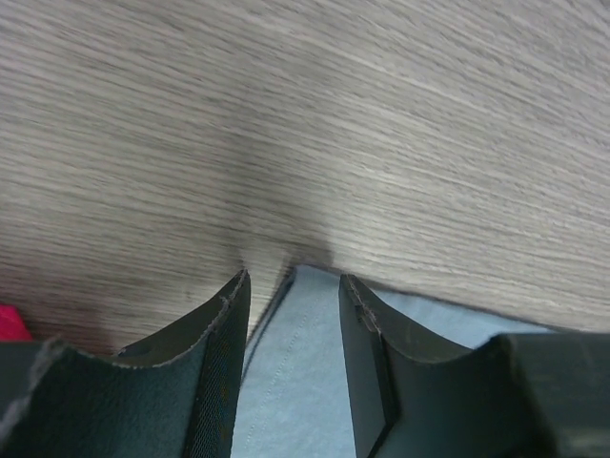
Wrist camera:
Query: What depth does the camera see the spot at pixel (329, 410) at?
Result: 7.7 in or so.
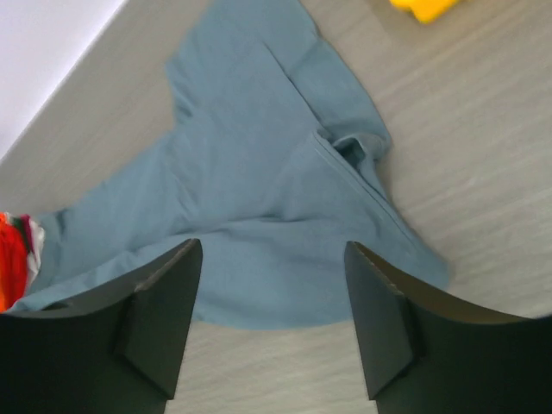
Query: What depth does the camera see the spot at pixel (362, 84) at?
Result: 12.4 in or so.
